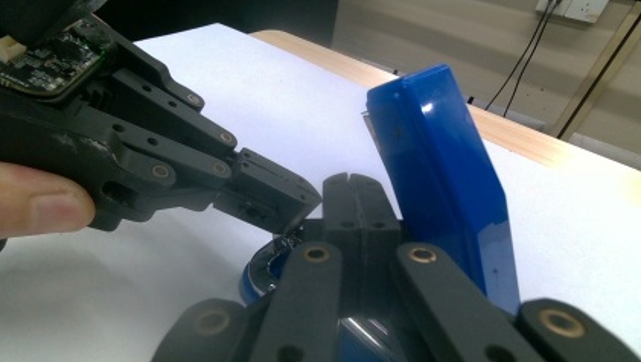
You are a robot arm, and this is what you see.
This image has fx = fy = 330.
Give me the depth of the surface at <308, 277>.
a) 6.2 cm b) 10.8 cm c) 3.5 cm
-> a)
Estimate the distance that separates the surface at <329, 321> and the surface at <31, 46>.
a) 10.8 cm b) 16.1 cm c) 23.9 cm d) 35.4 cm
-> a)
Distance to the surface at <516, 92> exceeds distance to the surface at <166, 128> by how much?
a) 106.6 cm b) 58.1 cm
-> a)
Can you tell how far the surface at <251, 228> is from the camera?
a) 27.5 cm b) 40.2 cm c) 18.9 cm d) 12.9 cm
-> c)
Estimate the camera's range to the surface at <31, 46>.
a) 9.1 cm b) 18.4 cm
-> a)
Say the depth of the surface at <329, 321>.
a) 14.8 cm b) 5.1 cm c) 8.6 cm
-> b)
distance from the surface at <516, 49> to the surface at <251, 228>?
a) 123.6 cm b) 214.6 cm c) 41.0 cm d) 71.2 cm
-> a)
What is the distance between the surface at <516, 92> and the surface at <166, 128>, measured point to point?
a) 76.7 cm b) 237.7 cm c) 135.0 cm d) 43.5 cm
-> c)
